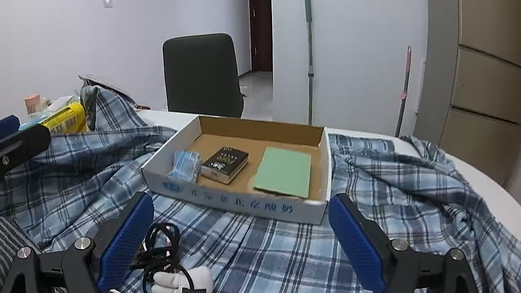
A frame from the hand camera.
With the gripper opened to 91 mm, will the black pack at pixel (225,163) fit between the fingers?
Yes.
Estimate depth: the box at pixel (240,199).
261 mm.
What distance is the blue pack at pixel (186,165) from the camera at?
322 mm.
